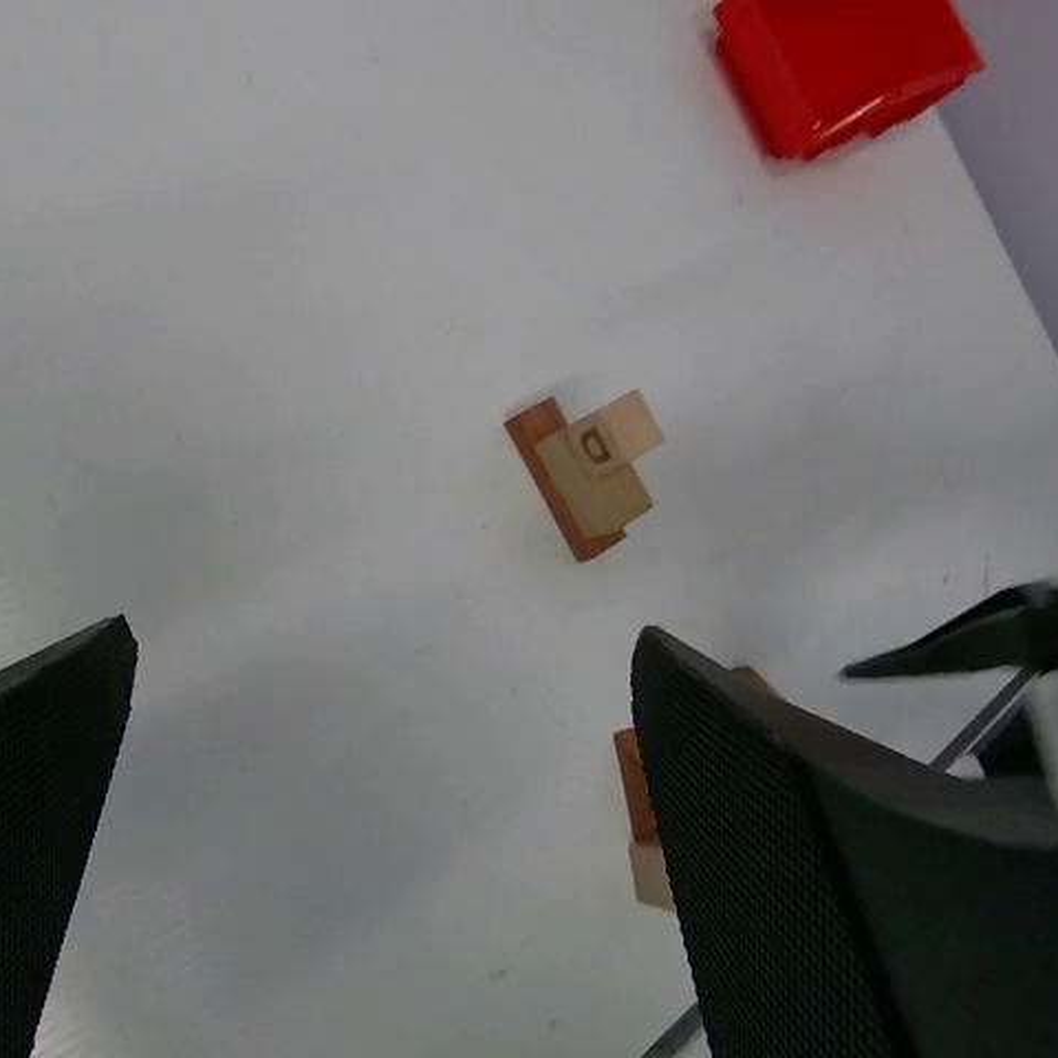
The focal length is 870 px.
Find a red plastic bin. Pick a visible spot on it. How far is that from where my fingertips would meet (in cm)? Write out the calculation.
Where the fingertips would meet: pixel (376, 637), depth ≈ 14.9 cm
Red plastic bin: pixel (827, 71), depth ≈ 68.2 cm
Ahead = object depth − fingertip depth = 68.2 − 14.9 = 53.3 cm
Right of the fingertips ≈ 33.9 cm
Down from the fingertips ≈ -38.8 cm
Distance = √(ahead² + right² + down²) = √(53.3² + 33.9² + (-38.8)²) = 74.1 cm
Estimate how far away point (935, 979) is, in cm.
6.2
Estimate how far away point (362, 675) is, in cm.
41.9
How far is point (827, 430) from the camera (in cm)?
59.4
